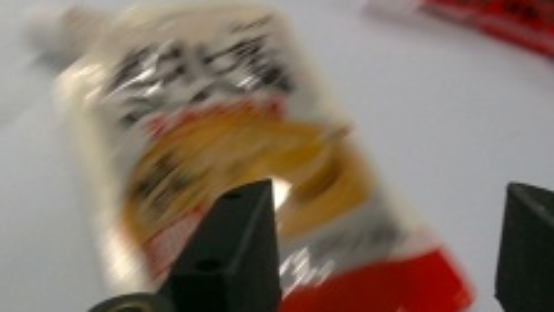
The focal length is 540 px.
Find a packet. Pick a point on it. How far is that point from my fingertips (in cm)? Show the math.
Where the fingertips would meet: at (401, 247), depth ≈ 11.2 cm
Packet: at (201, 112), depth ≈ 16.9 cm
Forward = object depth − fingertip depth = 16.9 − 11.2 = 5.7 cm
Right of the fingertips ≈ -5.8 cm
Down from the fingertips ≈ -4.1 cm
Total distance = √(forward² + right² + down²) = √(5.7² + (-5.8)² + (-4.1)²) = 9.1 cm
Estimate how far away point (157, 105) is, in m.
0.171
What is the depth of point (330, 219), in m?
0.152
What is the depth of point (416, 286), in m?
0.149
